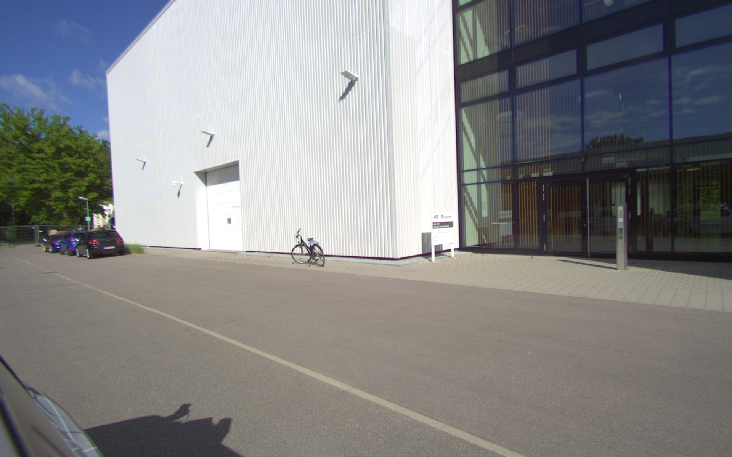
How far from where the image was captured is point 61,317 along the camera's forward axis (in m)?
6.84

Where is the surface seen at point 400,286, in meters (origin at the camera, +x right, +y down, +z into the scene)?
(0.86, 1.23, 8.15)

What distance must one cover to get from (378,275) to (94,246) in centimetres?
1783

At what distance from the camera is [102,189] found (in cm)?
4728

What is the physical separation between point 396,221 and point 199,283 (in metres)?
5.87

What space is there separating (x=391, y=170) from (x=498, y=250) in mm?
4963

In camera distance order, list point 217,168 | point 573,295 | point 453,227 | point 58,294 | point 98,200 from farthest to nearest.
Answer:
point 98,200 → point 217,168 → point 453,227 → point 58,294 → point 573,295

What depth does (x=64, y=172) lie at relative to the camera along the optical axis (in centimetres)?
4375

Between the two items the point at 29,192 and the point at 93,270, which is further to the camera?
the point at 29,192

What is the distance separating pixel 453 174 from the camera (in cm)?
1420

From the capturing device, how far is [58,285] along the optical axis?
11.6 meters

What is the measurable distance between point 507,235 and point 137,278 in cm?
1380

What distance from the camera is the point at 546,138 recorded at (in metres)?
12.1

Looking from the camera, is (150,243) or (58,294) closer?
(58,294)

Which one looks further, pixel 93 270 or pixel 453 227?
pixel 93 270

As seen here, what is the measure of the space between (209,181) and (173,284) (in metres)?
12.5

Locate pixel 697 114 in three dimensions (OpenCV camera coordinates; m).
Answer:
(8.73, -2.85, 9.84)

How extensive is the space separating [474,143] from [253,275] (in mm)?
10155

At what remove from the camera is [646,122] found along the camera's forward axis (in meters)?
10.6

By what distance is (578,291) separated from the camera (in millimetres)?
6729

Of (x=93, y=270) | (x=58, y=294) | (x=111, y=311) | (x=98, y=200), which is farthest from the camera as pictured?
(x=98, y=200)

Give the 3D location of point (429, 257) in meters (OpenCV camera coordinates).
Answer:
(2.34, 0.99, 12.82)

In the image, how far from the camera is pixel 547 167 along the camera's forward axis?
2925 cm
